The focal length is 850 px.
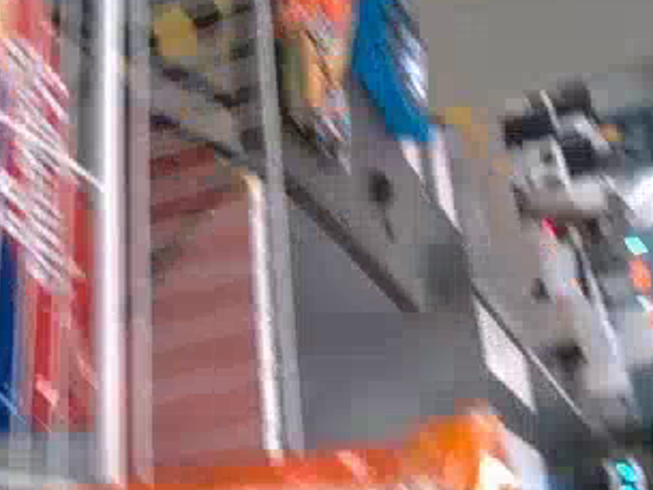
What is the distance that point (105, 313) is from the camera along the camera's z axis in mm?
419

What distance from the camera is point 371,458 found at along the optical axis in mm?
288

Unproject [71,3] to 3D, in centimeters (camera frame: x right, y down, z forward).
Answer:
(-14.1, -13.4, 47.8)

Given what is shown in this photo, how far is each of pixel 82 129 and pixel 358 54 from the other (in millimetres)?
1231

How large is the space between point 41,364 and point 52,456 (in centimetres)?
4.3

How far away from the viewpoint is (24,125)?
1.376 ft

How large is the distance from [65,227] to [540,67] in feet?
6.88

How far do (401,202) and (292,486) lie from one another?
150.2cm

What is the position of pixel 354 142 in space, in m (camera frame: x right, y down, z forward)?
(0.050, -0.183, 1.542)

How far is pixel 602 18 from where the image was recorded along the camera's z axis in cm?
218.8

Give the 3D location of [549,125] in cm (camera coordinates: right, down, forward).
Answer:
(197.8, -105.8, 759.6)

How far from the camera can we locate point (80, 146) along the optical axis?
0.45 metres

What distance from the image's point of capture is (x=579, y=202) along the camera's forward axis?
748.1cm

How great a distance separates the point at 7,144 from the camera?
1.341ft

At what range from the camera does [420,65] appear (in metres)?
1.88

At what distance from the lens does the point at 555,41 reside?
7.420 ft

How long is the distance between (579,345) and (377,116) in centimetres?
612.9
